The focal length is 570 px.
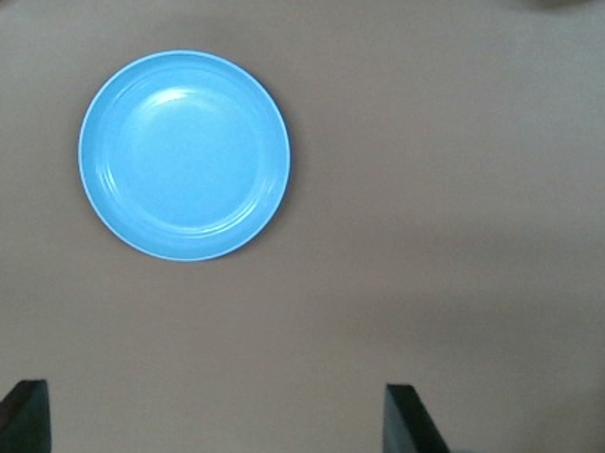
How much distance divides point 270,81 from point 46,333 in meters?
0.347

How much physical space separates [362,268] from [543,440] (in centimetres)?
26.9

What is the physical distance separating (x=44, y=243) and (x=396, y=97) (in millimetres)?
378

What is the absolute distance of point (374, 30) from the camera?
1.741 feet

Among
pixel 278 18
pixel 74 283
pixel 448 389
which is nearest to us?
pixel 278 18

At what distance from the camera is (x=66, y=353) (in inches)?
23.11

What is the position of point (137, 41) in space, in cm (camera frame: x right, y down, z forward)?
(-15.7, -17.6, 52.3)

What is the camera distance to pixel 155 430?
60.9 cm

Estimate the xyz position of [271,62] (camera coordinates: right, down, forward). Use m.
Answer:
(-0.030, -0.156, 0.533)

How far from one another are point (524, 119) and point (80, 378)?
1.705 feet

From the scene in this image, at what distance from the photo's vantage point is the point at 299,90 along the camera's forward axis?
0.540m

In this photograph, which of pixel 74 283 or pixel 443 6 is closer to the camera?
pixel 443 6

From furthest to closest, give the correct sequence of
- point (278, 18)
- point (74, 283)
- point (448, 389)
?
point (448, 389) → point (74, 283) → point (278, 18)

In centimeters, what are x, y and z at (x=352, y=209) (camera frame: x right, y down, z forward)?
(4.8, -1.7, 56.7)

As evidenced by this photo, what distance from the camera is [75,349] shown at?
0.586 m

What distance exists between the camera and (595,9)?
536mm

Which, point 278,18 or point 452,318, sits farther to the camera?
point 452,318

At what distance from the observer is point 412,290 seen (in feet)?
1.927

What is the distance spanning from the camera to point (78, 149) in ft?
1.781

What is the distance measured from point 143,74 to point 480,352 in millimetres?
436

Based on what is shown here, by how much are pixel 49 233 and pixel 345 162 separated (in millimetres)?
305

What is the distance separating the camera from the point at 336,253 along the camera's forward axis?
1.890 feet
